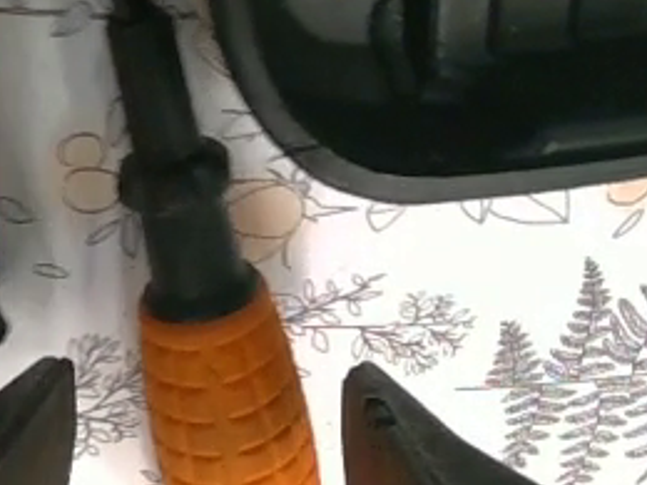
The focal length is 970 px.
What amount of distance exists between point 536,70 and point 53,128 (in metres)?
0.071

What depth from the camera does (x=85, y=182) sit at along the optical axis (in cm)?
14.2

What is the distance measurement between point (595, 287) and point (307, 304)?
5.9 centimetres

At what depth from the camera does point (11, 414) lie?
0.373ft

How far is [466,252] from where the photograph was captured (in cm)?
17.4

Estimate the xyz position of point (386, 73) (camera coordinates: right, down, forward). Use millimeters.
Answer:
(9, -24, 139)

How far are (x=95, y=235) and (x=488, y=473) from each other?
0.242 feet

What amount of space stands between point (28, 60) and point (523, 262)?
9.6 cm

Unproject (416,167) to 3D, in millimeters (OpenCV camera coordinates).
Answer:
(11, -9, 122)

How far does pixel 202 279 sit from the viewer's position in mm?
136

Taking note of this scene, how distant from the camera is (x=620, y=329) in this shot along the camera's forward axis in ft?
0.649

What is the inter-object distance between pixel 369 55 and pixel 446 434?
2.16 inches

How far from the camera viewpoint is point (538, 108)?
0.452 feet

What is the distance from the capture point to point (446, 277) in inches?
6.91

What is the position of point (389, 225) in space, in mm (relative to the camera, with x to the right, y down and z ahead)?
(11, -3, 166)

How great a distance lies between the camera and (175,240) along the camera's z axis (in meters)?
0.133

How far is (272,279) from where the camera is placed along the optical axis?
0.162m

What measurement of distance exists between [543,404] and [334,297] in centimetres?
5.8
